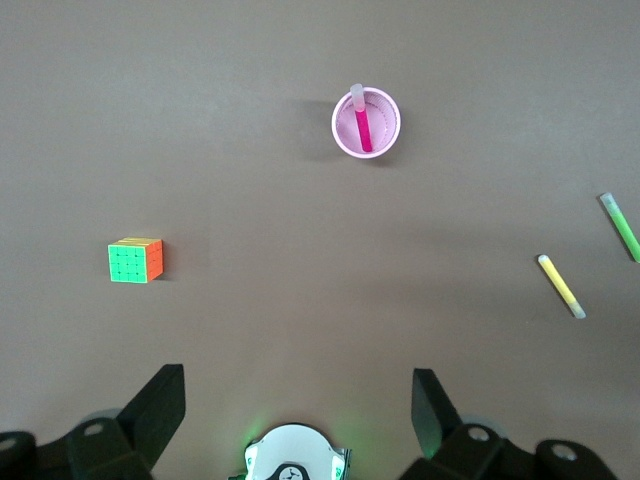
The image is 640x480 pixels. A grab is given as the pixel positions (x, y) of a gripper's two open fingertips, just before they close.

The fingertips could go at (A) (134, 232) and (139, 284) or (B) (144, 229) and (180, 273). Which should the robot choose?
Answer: A

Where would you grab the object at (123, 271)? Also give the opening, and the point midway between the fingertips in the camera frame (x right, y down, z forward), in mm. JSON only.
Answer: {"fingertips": [[118, 238], [157, 279]], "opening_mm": 90, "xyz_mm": [-300, 24, 629]}

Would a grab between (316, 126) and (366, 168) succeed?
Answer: No

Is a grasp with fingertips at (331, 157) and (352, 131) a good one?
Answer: Yes

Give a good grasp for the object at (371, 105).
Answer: [[354, 139], [388, 79]]

